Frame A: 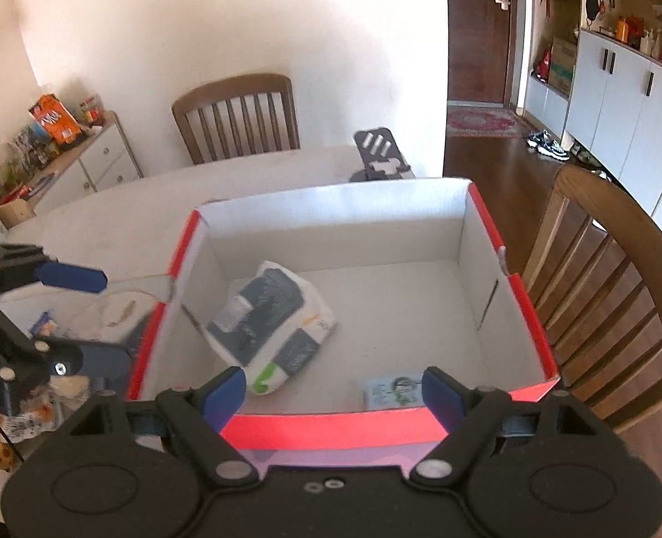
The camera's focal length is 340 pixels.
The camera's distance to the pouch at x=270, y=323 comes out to 30.3 centimeters.
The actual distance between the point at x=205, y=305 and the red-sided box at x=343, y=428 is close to 19.5 centimeters.
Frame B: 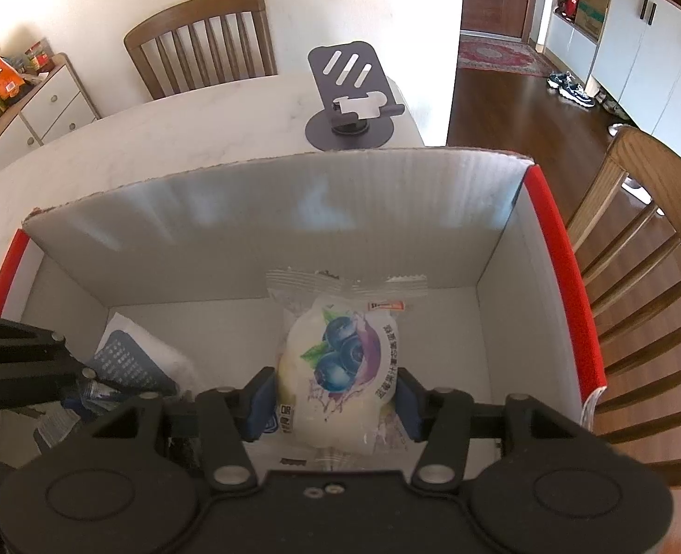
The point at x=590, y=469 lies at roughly 4.7 centimeters from the camera.
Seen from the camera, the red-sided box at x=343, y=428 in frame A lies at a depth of 19.8 centimeters.
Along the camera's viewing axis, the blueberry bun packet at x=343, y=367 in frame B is 12.7 centimeters out.
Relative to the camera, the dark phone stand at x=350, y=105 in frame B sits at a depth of 25.1 centimeters.
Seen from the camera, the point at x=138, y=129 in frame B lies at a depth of 36.6 centimeters.
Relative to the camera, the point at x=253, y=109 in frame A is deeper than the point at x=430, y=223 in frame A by 80.3 centimeters.
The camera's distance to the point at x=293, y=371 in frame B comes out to 12.9 centimeters.
